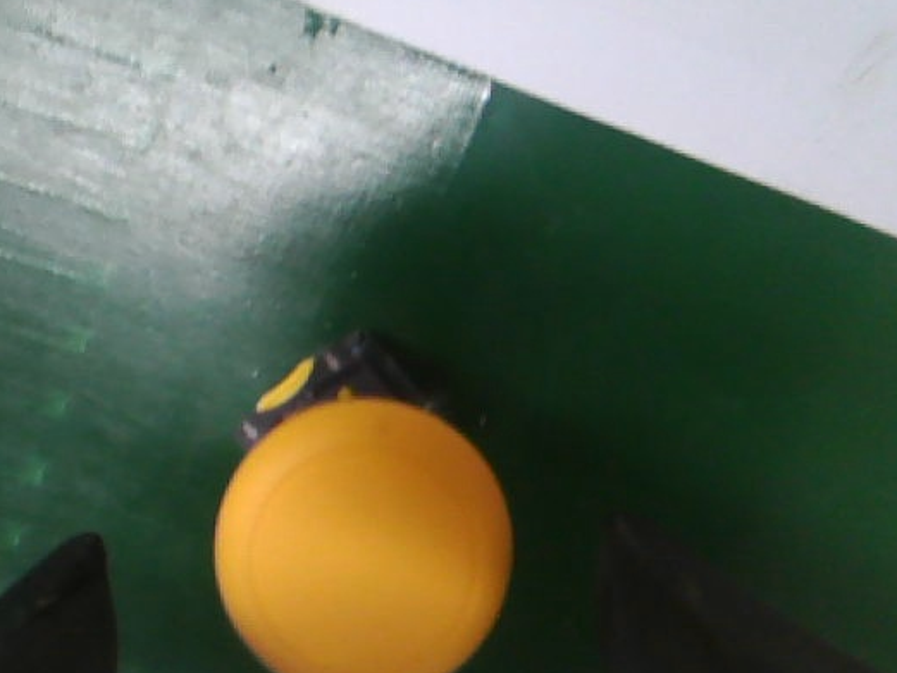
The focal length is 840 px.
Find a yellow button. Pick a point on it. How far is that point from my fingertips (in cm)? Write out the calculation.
Where the fingertips would meet: at (361, 590), depth ~ 11.7 cm
Yellow button: at (364, 544), depth ~ 10.5 cm
Forward = object depth - fingertip depth = 10.5 - 11.7 = -1.2 cm
Right of the fingertips ~ 0.0 cm
Down from the fingertips ~ -0.9 cm
Total distance = sqrt(forward**2 + right**2 + down**2) = sqrt((-1.2)**2 + 0.0**2 + (-0.9)**2) = 1.5 cm
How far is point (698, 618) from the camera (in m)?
0.087
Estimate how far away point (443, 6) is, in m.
0.235
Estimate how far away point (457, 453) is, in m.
0.112
